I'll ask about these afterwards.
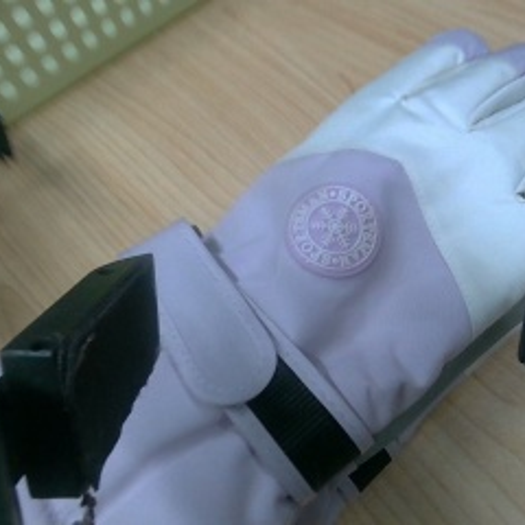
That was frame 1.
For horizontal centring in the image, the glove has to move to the left.
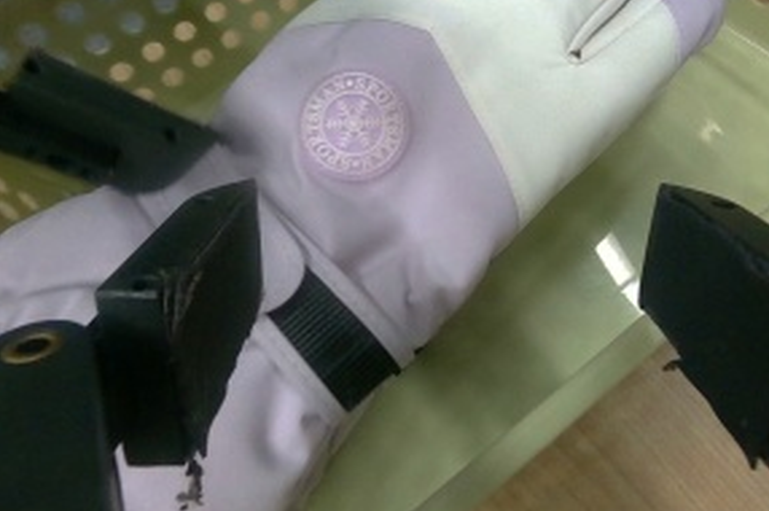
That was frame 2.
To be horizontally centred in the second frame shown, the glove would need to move left.
